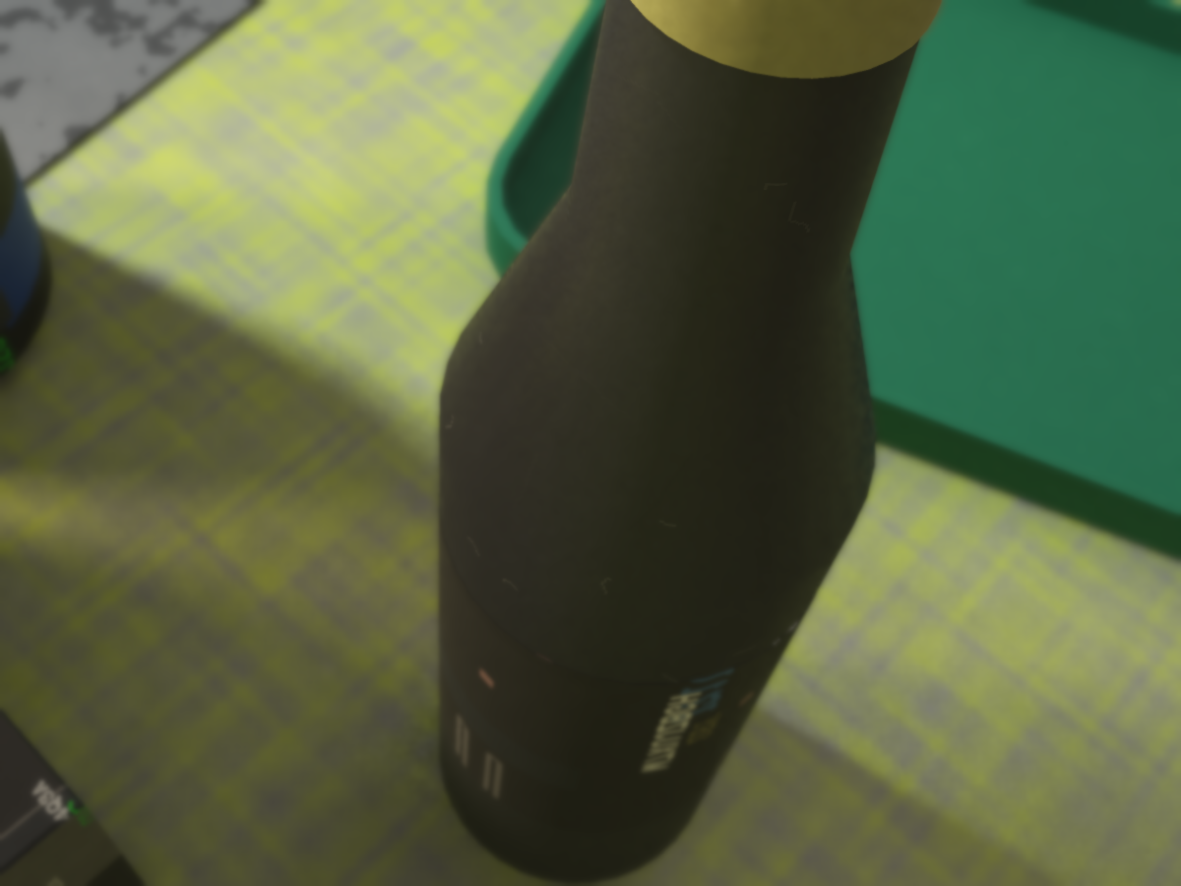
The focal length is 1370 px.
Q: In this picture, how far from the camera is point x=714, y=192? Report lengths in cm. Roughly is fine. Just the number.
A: 13
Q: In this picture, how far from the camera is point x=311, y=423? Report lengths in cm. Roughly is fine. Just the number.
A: 34
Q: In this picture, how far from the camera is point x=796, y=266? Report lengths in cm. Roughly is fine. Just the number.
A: 14
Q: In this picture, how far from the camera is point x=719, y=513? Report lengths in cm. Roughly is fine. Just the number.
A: 16
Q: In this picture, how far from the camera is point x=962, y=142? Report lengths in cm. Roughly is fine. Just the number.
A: 41
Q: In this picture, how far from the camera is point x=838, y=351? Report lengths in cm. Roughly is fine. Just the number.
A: 16
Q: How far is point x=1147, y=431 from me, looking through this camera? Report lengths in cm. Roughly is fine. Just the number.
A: 36
